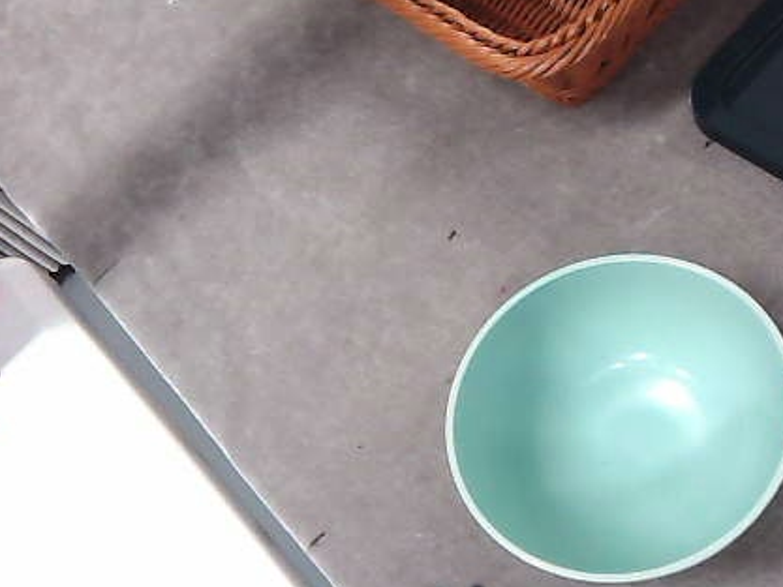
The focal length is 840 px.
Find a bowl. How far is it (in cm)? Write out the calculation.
Location: (620, 426)
Edges: (622, 255), (622, 580)
Size in the image = 580 - 255 = 325 px
Real size ≈ 12.1 cm
Distance = focal length · real size / size in the image = 840 · 12.1 / 325 = 31.3 cm
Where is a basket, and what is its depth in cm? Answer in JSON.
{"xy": [562, 36], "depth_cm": 34.6}
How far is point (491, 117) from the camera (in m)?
0.425
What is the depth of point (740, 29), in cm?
38.5
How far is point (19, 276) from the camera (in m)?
0.503
